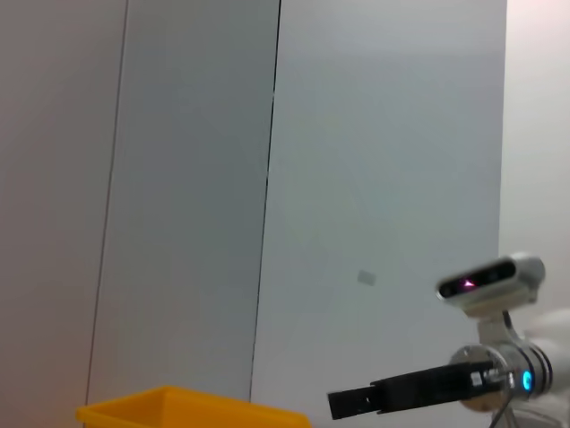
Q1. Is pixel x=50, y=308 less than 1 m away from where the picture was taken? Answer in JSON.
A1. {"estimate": true}

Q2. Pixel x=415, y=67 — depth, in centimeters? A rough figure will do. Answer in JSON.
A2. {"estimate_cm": 96}

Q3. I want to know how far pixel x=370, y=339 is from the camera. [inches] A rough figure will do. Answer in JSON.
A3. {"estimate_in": 37}

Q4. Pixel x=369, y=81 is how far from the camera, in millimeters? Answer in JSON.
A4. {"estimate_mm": 986}

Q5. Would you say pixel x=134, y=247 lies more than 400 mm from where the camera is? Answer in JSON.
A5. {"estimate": true}

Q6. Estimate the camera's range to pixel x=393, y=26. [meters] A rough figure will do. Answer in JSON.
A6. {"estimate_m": 0.98}

